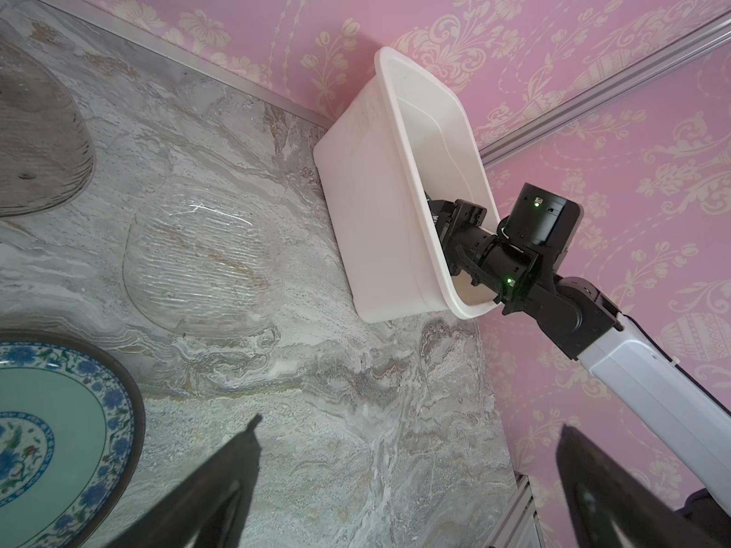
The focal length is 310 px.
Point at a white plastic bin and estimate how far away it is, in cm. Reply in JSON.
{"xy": [398, 149], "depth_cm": 34.9}
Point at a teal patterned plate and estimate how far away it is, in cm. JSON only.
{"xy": [56, 396], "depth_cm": 22.1}
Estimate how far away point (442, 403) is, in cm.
56.1
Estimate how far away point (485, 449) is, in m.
0.628
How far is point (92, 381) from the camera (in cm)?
23.4
